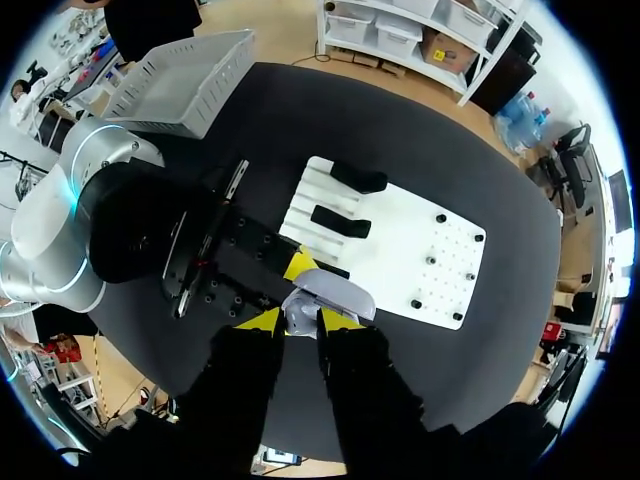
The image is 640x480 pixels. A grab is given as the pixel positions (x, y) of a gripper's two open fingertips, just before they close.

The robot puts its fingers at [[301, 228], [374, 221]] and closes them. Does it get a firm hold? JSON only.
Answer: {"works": false, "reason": "blocked"}

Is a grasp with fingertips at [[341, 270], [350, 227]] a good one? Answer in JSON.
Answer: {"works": false, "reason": "finger_hits_object"}

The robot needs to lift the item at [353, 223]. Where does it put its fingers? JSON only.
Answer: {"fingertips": [[308, 203], [369, 244]]}

